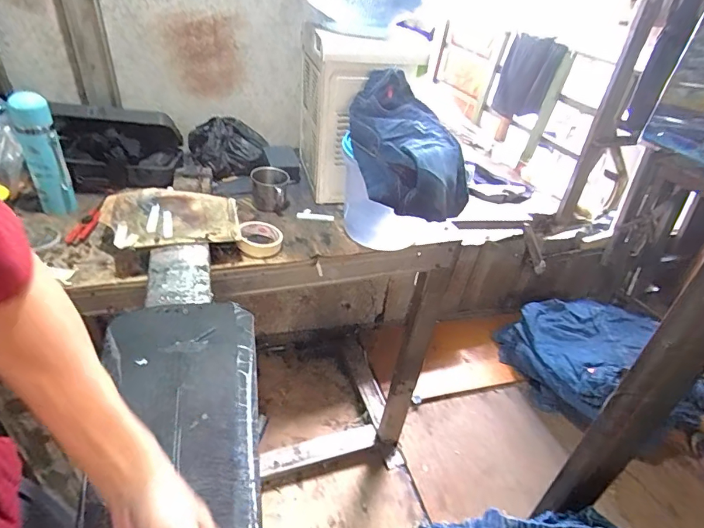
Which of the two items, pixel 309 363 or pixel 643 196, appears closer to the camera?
pixel 309 363

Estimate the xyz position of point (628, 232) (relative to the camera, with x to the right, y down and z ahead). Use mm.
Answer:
(1312, -148, 2117)

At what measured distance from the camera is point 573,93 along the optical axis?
209.6 cm

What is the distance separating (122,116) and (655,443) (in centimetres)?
199.9

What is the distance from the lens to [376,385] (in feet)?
5.440

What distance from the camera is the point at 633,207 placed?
2.049 metres

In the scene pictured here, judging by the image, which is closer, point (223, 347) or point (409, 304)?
point (223, 347)

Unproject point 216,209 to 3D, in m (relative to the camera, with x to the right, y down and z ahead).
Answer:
(-0.271, -0.108, 0.895)

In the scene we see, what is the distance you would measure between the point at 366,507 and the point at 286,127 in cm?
119.2

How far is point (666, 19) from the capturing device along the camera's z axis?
1.617 metres

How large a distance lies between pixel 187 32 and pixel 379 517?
1.468 meters

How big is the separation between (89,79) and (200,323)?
86.6cm

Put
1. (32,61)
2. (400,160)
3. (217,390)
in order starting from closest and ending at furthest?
(217,390) < (400,160) < (32,61)

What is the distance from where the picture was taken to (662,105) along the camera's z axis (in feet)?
1.382

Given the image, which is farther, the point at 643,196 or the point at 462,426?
the point at 643,196

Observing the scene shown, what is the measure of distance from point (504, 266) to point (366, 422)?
922 millimetres

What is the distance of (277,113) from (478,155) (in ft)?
4.810

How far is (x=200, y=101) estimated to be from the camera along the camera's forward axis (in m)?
1.215

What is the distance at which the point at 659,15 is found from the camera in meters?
1.601

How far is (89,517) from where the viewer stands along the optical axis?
0.444 m

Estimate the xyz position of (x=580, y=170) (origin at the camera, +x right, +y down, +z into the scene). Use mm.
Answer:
(1001, -409, 1960)

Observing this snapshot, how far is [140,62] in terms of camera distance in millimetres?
1135

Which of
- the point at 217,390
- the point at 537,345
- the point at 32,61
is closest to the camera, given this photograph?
the point at 217,390
